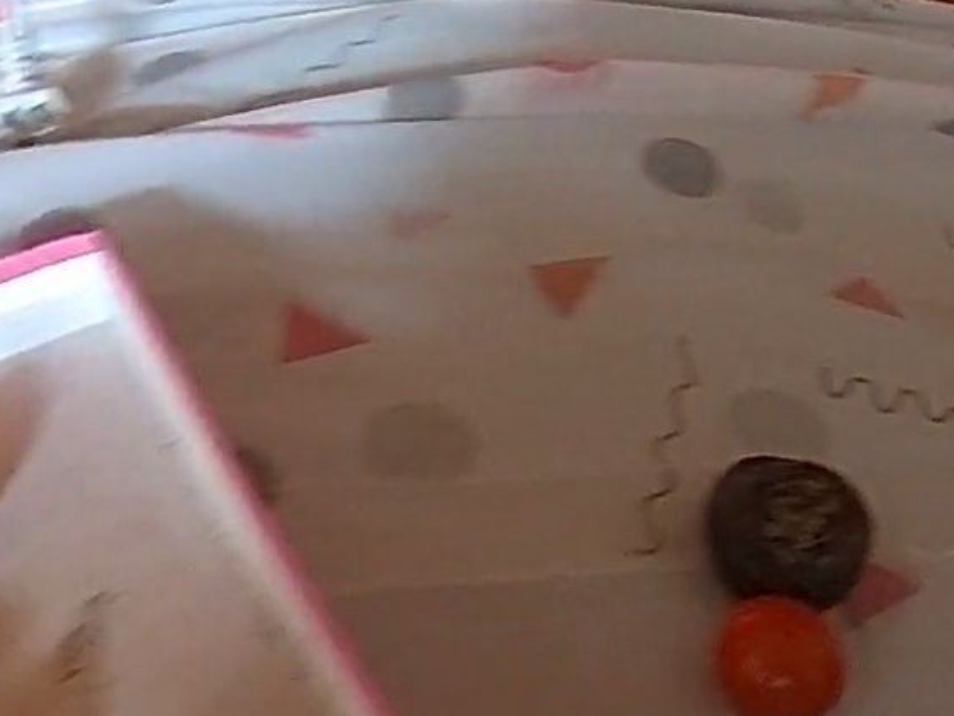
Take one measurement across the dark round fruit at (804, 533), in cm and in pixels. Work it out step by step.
Actual span ≈ 4.1 cm
Edge pixels: (706, 519), (871, 543)
Apparent span = √((871 - 706)² + (543 - 519)²) = 167 px
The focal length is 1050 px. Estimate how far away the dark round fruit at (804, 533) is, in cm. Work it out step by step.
Depth = focal length × actual span / apparent span = 1050 × 4.1 / 167 = 25.8 cm
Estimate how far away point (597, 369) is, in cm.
30.4
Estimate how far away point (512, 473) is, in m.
0.273
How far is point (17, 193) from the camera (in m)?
0.306
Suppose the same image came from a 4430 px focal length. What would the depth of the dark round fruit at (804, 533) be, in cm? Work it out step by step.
Depth = focal length × actual span / apparent span = 4430 × 4.1 / 167 = 108.8 cm
